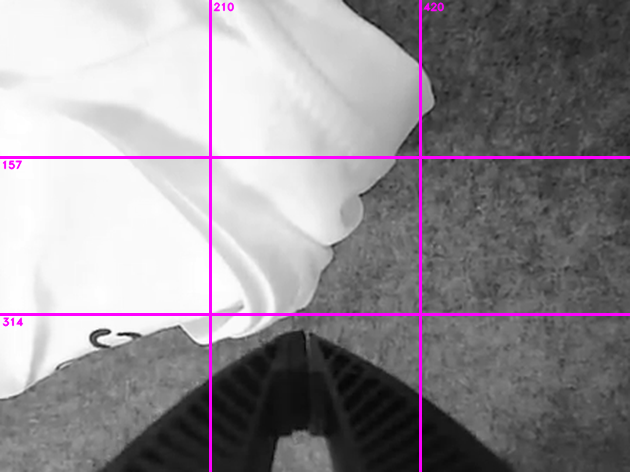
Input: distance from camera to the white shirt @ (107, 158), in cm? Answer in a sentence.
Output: From where the picture was taken, the white shirt @ (107, 158) is about 15.6 cm away.
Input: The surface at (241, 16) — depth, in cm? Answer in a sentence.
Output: The surface at (241, 16) sits 15.6 cm from the camera.
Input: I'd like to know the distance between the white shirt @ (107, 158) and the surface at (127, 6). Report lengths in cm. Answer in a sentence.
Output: The Euclidean distance from the white shirt @ (107, 158) to the surface at (127, 6) measures 3.8 cm.
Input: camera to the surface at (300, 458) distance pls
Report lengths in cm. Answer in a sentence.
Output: The image puts the surface at (300, 458) at a depth of 22.2 cm.
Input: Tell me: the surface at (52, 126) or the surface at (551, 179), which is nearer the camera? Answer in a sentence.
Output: Out of the surface at (52, 126) and the surface at (551, 179), closest to the camera is the surface at (52, 126).
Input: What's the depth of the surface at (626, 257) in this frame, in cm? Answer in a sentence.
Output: By my estimate, the surface at (626, 257) is 19.8 cm from the camera.
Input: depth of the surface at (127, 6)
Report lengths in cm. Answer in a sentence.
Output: The distance between the camera and the surface at (127, 6) comes out to 15.8 cm.
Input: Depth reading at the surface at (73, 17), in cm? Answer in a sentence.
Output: The camera sees the surface at (73, 17) at a depth of 15.7 cm.
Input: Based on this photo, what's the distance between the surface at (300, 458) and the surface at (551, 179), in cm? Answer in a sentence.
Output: The distance of the surface at (300, 458) from the surface at (551, 179) is about 12.6 cm.
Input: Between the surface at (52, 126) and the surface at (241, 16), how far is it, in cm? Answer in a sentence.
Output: The distance of the surface at (241, 16) from the surface at (52, 126) is about 5.3 cm.
